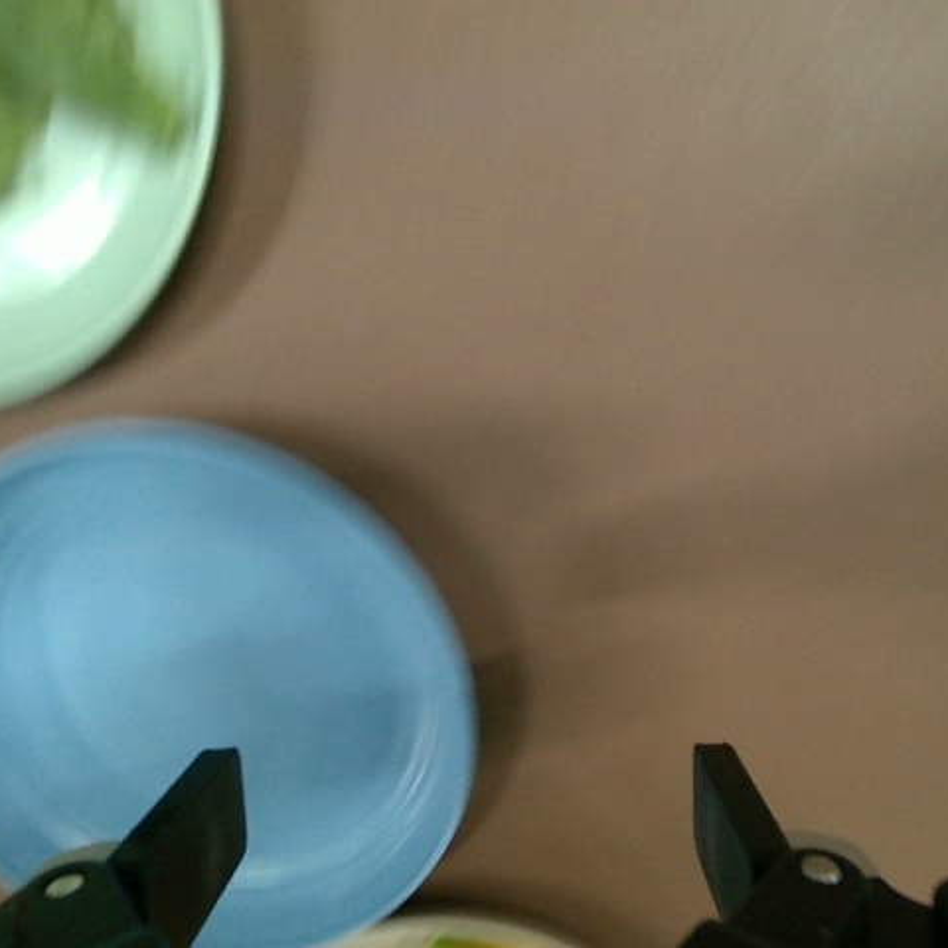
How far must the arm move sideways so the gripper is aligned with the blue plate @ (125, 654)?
0.13 m left
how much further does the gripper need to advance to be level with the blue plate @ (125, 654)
about 0.11 m
